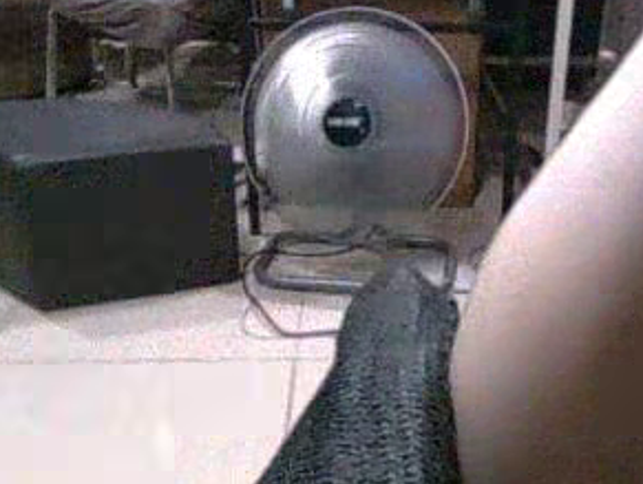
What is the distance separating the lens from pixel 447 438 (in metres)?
0.07

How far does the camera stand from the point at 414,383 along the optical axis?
0.07m

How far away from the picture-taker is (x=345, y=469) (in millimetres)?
61

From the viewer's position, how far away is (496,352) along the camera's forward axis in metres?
0.07

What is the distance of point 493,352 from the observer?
0.220ft

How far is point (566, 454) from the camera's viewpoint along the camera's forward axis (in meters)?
0.07
